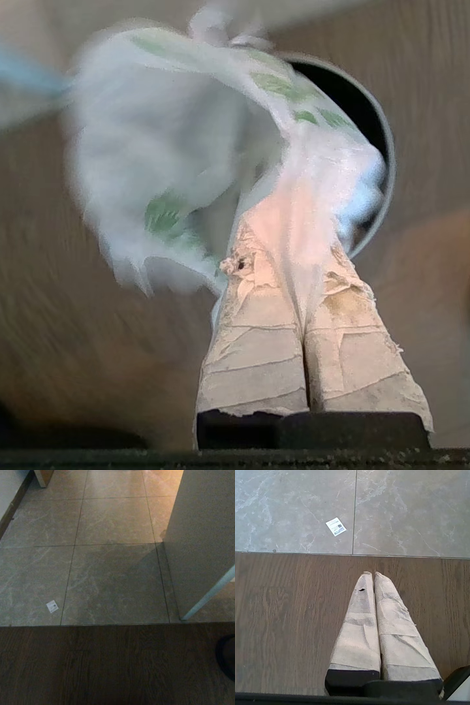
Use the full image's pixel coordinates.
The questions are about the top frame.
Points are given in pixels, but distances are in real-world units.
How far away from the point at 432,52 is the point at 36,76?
0.599m

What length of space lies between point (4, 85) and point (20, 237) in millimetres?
233

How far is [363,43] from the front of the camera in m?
0.665

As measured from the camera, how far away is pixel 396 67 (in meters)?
0.678

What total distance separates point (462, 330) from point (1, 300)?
807 millimetres

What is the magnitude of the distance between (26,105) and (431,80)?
0.645m

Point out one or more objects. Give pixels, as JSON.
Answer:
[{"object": "trash bag", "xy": [169, 150]}]

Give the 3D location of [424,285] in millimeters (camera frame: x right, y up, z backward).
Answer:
(338, -90, -739)

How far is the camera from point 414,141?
69.8 centimetres

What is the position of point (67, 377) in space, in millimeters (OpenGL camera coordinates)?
(-284, -242, -724)

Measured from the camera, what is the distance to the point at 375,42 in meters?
0.666

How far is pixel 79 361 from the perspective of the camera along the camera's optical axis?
719mm

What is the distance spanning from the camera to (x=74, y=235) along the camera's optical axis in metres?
0.684

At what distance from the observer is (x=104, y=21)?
25.40 inches

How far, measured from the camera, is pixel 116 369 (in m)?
0.727
